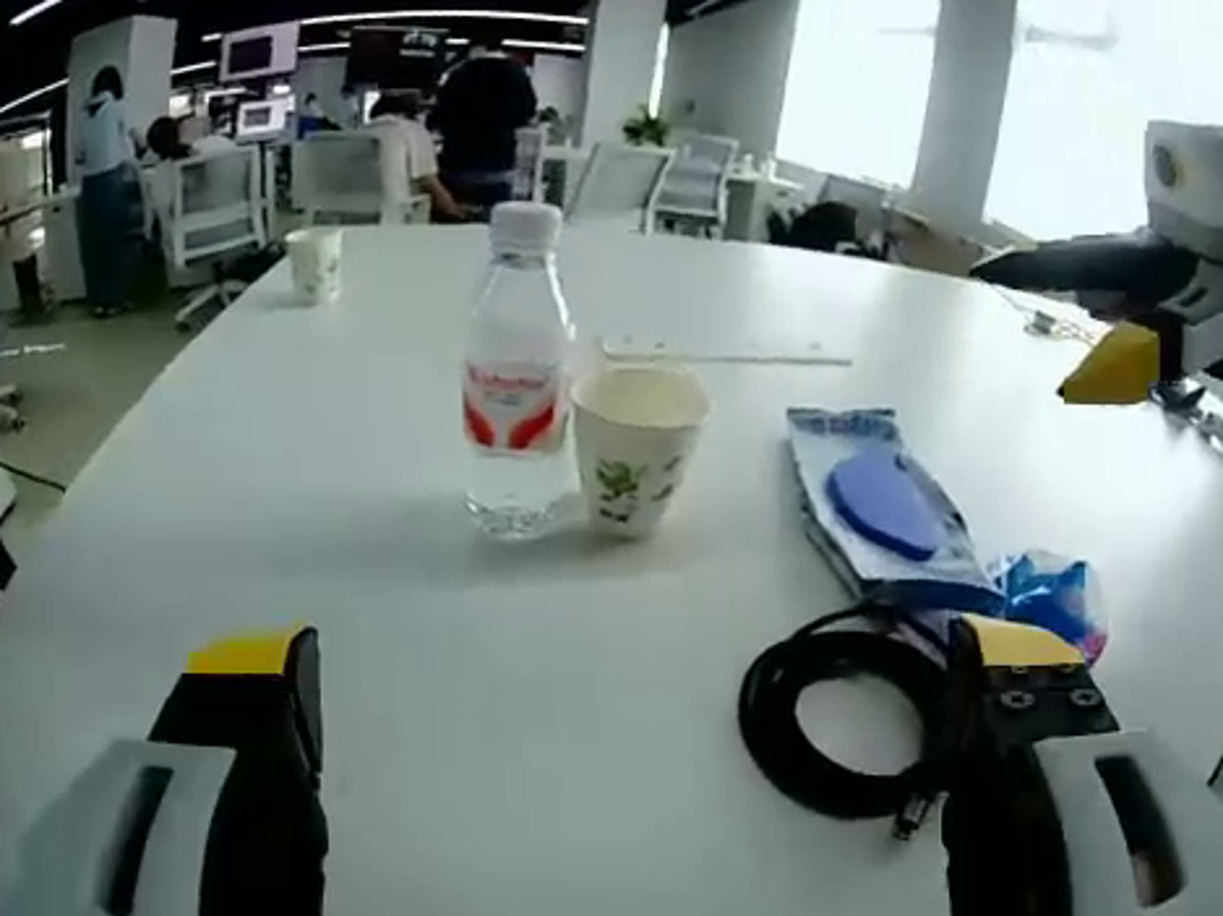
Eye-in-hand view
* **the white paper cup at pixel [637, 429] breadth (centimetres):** 5.9
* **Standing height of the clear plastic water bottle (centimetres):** 17.2
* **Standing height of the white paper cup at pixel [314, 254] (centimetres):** 8.0
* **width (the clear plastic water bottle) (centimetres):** 4.8
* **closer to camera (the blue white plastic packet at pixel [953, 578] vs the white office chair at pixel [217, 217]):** blue white plastic packet
